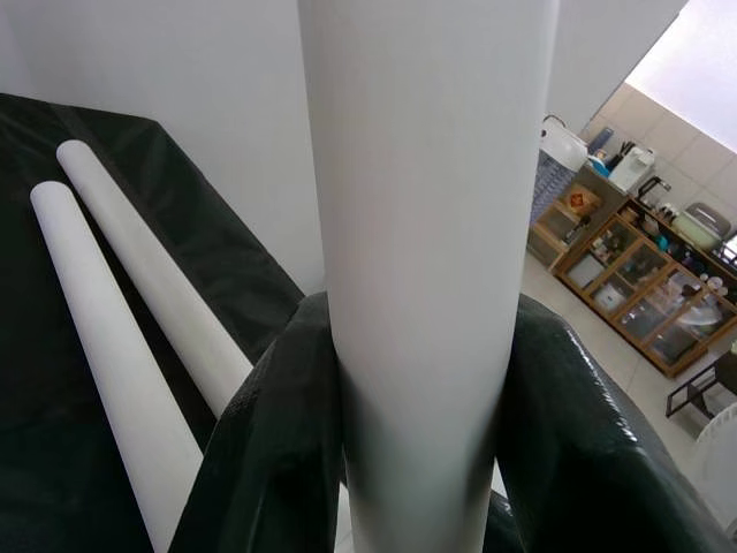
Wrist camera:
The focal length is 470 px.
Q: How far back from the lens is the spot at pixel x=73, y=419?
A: 22.9 cm
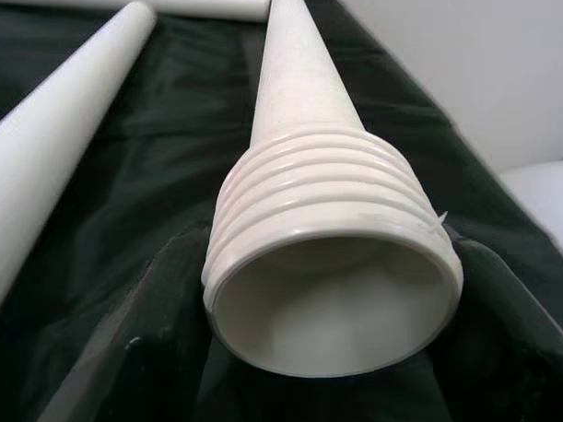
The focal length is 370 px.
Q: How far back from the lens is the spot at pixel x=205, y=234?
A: 7.9 cm
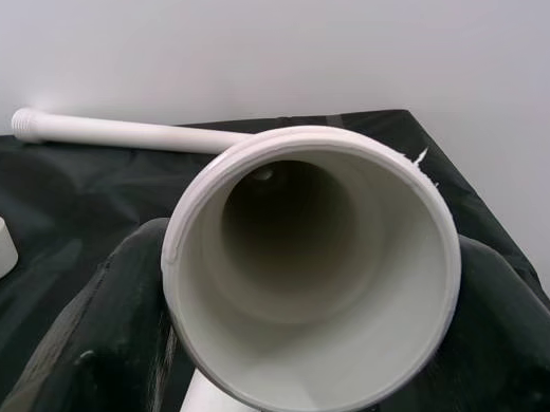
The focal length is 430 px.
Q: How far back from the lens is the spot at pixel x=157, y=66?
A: 53.0 cm
